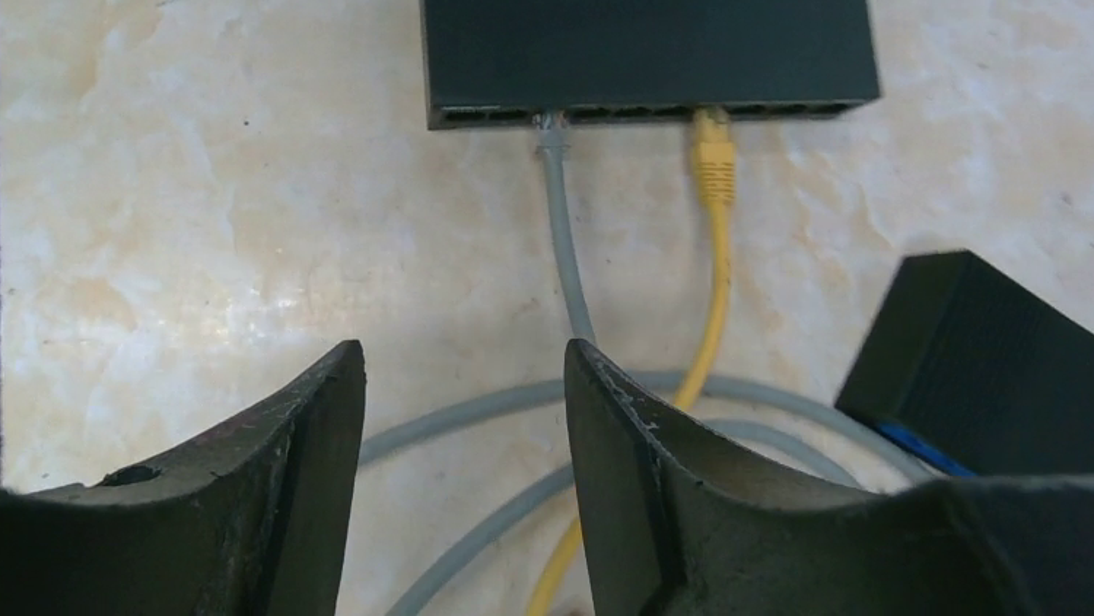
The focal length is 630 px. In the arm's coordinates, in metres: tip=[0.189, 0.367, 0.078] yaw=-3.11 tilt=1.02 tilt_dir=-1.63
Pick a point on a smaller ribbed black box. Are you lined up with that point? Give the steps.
Smaller ribbed black box: pixel (975, 378)
Going straight down, the gripper lands at: (439, 359)
Error right in the picture ~ 0.177 m
Error up in the picture ~ -0.006 m
Picture right, in the arm's axes = (cos(yaw), sin(yaw)) = (cos(-3.11), sin(-3.11)) = (-1.000, -0.032)
Picture up, in the arm's axes = (-sin(yaw), cos(yaw)) = (0.032, -1.000)
Move = error right * picture right + error up * picture up = 0.177 * (-1.000, -0.032) + (-0.006) * (0.032, -1.000) = (-0.177, 0.000) m
New position = tip + move = (0.189, 0.367) + (-0.177, 0.000) = (0.012, 0.367) m
Distance to move = sqrt((-0.177)**2 + 0.000**2) = 0.177 m
Lined up (within 0.02 m)? 0.177 >= 0.02, so no
